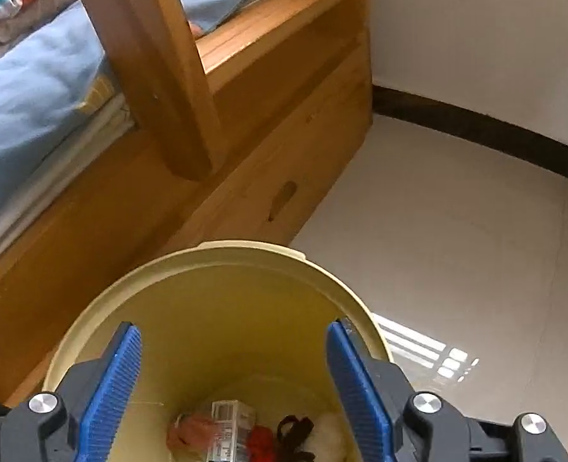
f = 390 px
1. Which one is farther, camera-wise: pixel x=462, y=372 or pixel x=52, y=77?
Pixel x=462, y=372.
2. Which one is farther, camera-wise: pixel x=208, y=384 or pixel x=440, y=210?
Pixel x=440, y=210.
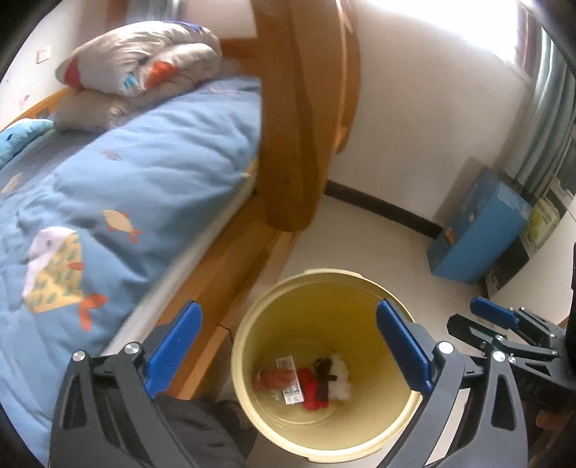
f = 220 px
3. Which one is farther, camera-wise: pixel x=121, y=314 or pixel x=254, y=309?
Pixel x=254, y=309.
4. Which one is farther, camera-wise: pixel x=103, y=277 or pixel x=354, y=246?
Pixel x=354, y=246.
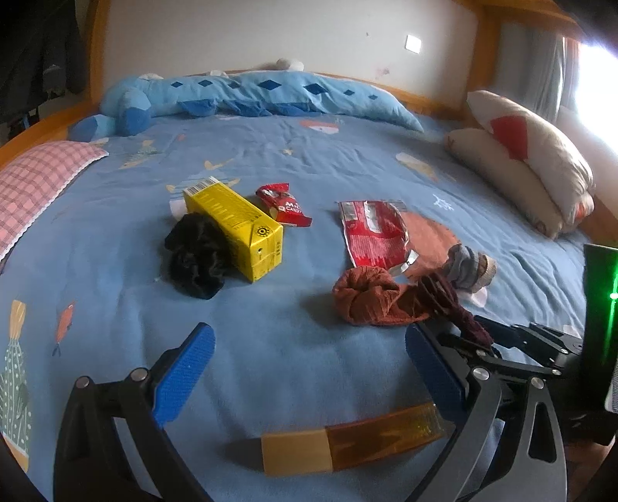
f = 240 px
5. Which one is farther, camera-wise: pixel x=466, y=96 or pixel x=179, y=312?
Pixel x=466, y=96.
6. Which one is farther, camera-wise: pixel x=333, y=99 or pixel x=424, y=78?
Pixel x=424, y=78.
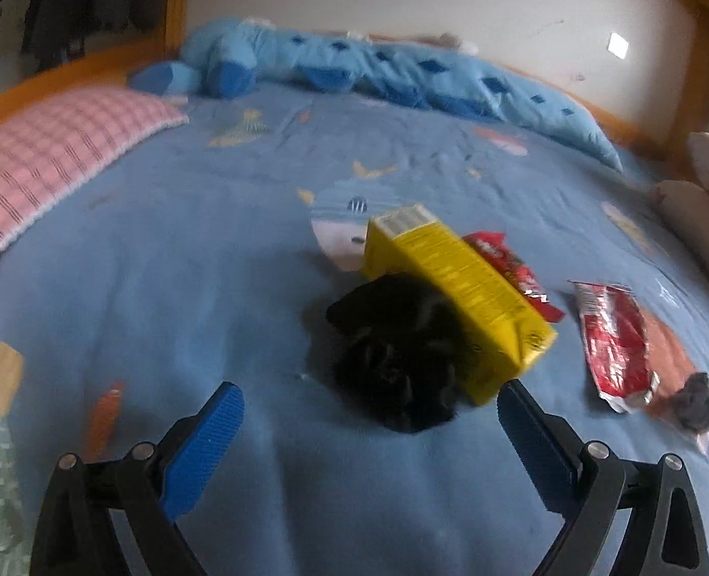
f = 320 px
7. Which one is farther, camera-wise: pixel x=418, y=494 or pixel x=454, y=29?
Pixel x=454, y=29.
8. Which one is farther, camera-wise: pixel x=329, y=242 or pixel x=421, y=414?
Pixel x=329, y=242.
